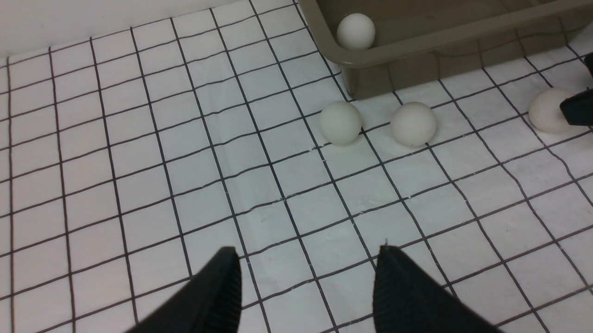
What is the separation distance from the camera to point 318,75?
450 mm

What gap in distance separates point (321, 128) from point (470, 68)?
17.0cm

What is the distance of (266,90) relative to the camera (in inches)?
17.45

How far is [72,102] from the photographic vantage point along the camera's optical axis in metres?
0.450

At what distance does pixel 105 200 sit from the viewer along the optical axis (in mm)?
387

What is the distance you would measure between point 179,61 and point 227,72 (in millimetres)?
59

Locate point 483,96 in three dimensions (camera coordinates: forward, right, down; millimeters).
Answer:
(423, 186, -76)

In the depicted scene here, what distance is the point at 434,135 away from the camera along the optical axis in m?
0.403

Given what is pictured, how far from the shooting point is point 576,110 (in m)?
0.333

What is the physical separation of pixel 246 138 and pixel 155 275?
0.496ft

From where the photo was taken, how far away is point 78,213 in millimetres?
383

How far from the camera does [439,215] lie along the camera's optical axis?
0.360m

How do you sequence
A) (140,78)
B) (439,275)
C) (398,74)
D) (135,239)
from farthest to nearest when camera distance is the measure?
(140,78)
(398,74)
(135,239)
(439,275)

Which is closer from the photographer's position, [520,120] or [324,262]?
[324,262]

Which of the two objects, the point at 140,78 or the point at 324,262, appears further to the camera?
the point at 140,78

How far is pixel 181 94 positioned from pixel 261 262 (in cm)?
21.0

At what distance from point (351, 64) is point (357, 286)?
0.584 ft

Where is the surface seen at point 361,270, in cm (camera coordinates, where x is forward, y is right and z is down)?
(34.0, 5.1, 8.0)

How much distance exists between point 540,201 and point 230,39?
360mm

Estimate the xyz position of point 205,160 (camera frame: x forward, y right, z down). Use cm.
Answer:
(40.3, -9.0, -1.1)

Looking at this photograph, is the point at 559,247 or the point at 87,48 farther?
the point at 87,48

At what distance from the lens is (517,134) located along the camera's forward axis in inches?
15.66

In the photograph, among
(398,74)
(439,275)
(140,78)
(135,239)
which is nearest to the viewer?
(439,275)
